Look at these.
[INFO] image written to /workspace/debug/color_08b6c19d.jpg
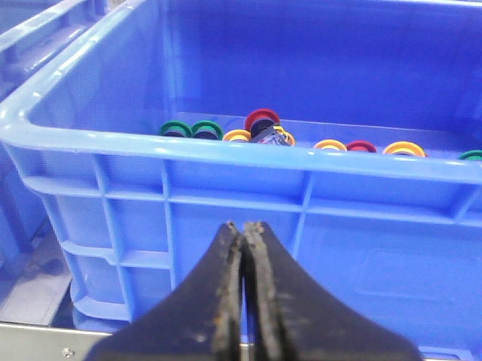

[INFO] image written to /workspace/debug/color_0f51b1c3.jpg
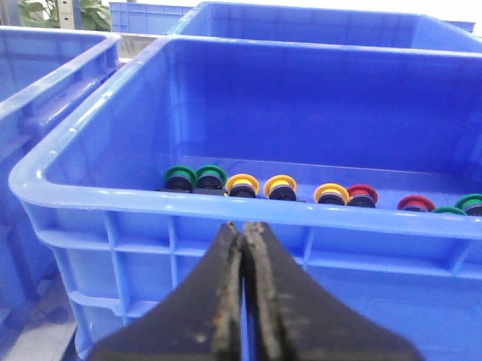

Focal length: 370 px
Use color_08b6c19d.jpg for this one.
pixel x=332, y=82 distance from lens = 17.7 in.
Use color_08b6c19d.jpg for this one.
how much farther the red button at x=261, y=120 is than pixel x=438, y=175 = 9.0 in.
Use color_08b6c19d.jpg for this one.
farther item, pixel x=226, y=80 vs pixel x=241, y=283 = Pixel x=226, y=80.
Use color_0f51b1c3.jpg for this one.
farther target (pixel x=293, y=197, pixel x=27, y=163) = Pixel x=293, y=197.
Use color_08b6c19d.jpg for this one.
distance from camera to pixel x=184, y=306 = 2.7 in.
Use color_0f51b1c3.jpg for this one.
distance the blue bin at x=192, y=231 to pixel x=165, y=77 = 10.6 in.
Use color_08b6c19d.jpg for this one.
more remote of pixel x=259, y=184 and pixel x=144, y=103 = Pixel x=144, y=103.
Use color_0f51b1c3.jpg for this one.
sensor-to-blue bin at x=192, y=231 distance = 7.1 in.
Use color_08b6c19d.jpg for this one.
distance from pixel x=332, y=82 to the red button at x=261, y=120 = 4.8 in.
